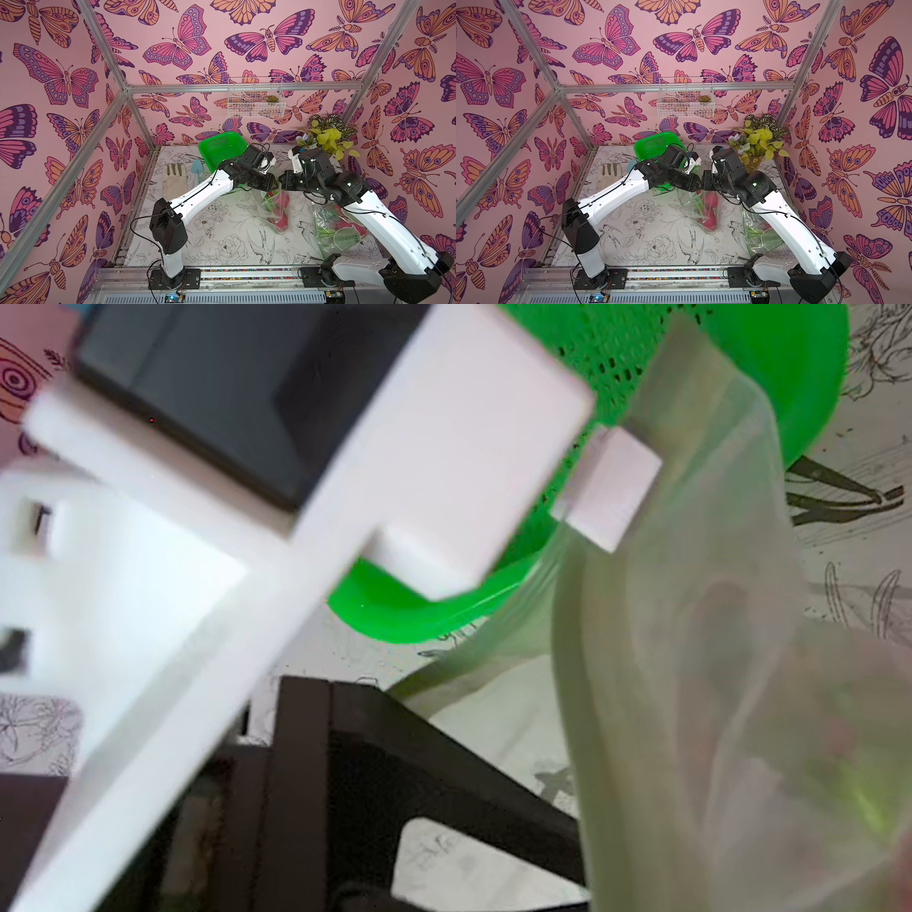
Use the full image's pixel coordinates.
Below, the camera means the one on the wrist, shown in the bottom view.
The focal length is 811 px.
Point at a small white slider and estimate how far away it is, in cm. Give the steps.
Location: (610, 498)
Endpoints: (580, 535), (637, 438)
Size in the image = sqrt((637 - 580)^2 + (535 - 438)^2) = 113 px
Real size: about 1.6 cm
Distance = focal length * real size / size in the image = 811 * 1.6 / 113 = 11.5 cm
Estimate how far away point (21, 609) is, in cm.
9.7
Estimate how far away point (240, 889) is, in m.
0.10
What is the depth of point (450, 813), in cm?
14.3
